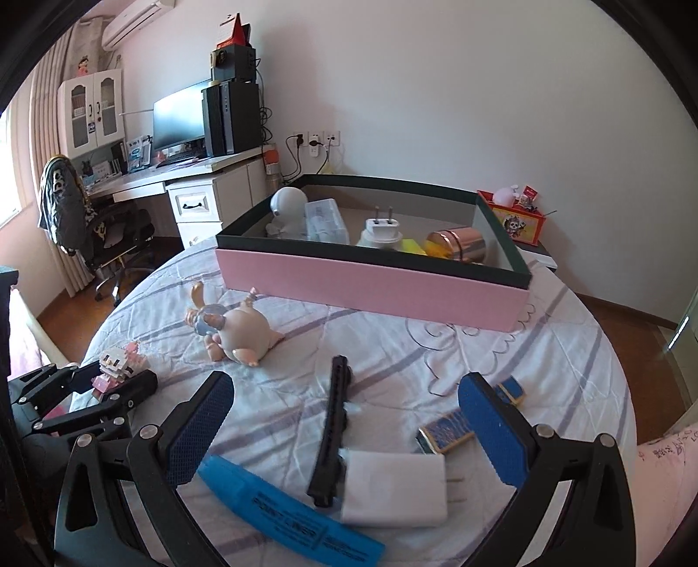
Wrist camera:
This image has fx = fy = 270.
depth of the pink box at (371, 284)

21.5 cm

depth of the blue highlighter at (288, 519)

9.3 cm

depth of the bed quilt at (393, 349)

19.7 cm

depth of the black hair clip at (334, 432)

13.3 cm

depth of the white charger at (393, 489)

10.2 cm

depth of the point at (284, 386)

17.0 cm

